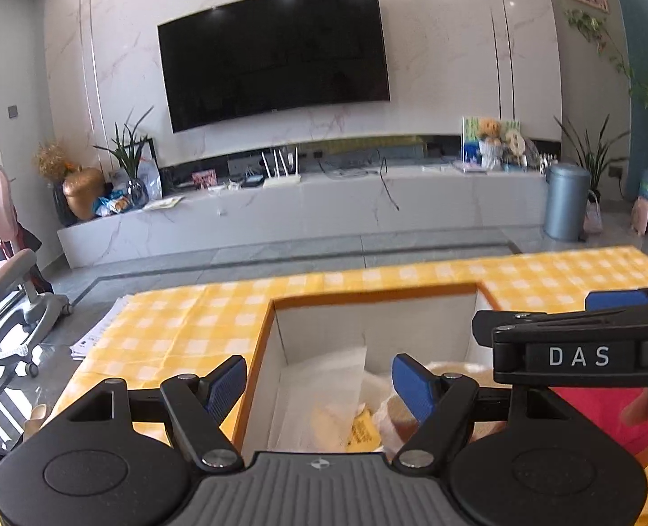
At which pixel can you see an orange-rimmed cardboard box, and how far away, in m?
(268,335), 0.284 m

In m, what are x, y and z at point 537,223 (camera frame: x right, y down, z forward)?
(1.186, -0.232, 1.587)

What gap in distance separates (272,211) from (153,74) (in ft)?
3.63

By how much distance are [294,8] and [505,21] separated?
1.16 metres

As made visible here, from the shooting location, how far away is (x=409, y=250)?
58.01 inches

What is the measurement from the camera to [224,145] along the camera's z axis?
173.1cm

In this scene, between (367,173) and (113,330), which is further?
(367,173)

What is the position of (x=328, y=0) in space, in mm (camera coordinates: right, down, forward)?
(29, -1287, 1271)

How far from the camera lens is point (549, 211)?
57.69 inches

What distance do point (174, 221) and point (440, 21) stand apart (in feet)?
5.92

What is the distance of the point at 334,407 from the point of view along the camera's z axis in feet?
0.80

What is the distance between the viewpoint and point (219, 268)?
60.56 inches

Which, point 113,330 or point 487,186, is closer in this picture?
point 113,330

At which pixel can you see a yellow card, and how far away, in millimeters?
(363, 431), 222 millimeters

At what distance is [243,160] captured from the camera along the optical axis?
69.41 inches

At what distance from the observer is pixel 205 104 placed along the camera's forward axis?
1.54 meters

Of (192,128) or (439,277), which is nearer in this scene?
(439,277)

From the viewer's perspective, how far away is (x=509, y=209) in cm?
156.7

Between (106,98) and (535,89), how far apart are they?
2557mm
